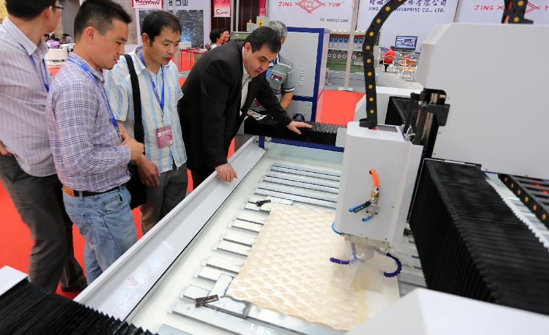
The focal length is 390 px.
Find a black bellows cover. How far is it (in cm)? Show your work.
Location: (285, 133)
Edges: (244, 126), (337, 135)
Size in the image = sqrt((337 - 244)**2 + (135 - 126)**2) = 93 px
Physical size ~ 55.0 cm
Depth = focal length * physical size / size in the image = 390 * 55.0 / 93 = 230.6 cm
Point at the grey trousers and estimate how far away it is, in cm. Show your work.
Location: (163, 196)
Edges: (141, 229), (186, 164)
Size in the image = sqrt((186 - 141)**2 + (229 - 164)**2) = 79 px
Physical size ~ 42.2 cm
Depth = focal length * physical size / size in the image = 390 * 42.2 / 79 = 208.3 cm
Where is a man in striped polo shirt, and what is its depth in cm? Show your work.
Location: (154, 113)
Edges: (149, 14), (160, 219)
Size in the image = sqrt((160 - 149)**2 + (219 - 14)**2) = 205 px
Physical size ~ 95.8 cm
Depth = focal length * physical size / size in the image = 390 * 95.8 / 205 = 182.3 cm
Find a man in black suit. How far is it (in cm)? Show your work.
Location: (227, 101)
Edges: (193, 187), (264, 27)
Size in the image = sqrt((264 - 193)**2 + (187 - 27)**2) = 175 px
Physical size ~ 88.4 cm
Depth = focal length * physical size / size in the image = 390 * 88.4 / 175 = 197.0 cm
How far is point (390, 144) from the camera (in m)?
1.218
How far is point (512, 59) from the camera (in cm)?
105.3
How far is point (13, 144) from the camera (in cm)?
155.3
